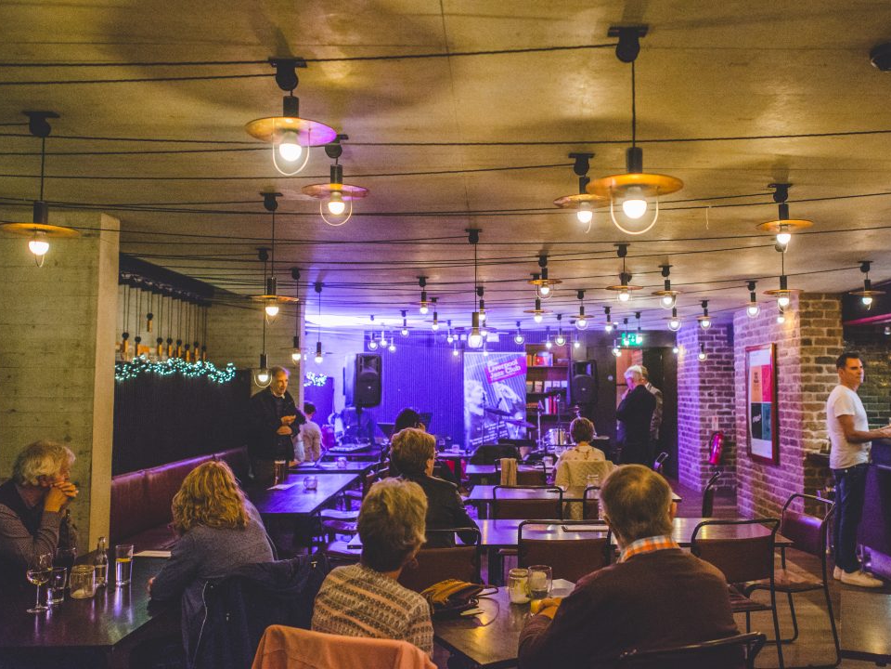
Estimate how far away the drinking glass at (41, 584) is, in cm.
279.9
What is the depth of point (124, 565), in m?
3.14
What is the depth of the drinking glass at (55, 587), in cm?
287.3
